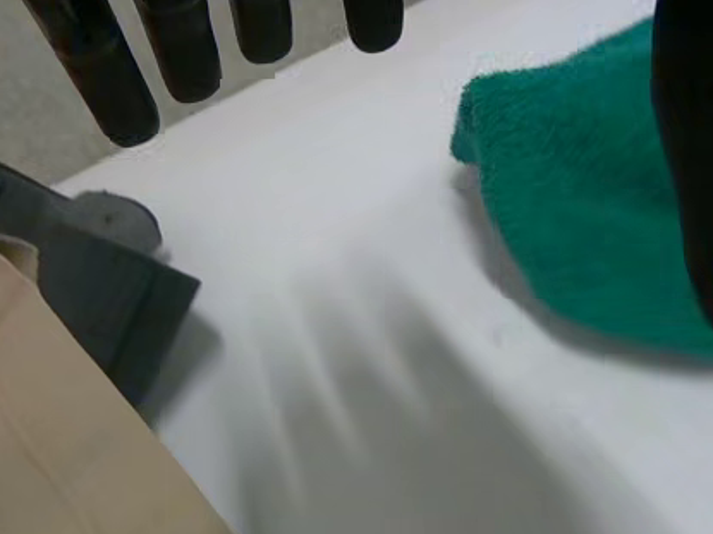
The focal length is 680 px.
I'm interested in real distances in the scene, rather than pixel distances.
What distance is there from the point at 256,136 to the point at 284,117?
31mm

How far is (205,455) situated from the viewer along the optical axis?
0.25m

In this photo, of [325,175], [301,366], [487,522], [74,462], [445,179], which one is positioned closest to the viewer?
[487,522]

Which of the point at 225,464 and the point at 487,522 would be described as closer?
the point at 487,522

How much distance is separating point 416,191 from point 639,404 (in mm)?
185

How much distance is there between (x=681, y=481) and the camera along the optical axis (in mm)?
172

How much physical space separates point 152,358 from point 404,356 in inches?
3.78

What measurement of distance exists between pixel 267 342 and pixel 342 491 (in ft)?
0.32

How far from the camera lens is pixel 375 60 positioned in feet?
1.93

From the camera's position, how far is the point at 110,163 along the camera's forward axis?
0.67 m

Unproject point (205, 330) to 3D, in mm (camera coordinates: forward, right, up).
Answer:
(325, -72, -31)

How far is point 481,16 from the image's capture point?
56.6 cm

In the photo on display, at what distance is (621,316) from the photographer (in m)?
0.21

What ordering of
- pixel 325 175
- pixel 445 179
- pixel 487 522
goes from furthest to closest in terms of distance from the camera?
pixel 325 175 > pixel 445 179 > pixel 487 522

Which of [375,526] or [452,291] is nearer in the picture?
[375,526]

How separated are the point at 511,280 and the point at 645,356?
0.07 metres

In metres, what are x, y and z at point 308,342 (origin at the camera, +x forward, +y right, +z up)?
(0.285, -0.020, -0.032)

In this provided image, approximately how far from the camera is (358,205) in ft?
1.21

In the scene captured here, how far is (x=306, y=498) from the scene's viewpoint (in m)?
0.22

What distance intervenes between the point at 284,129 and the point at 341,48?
190mm

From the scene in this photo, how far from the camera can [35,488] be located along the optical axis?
8.50 inches

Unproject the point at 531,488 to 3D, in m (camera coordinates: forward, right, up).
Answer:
(0.188, 0.050, -0.063)

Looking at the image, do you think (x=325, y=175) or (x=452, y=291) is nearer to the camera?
(x=452, y=291)
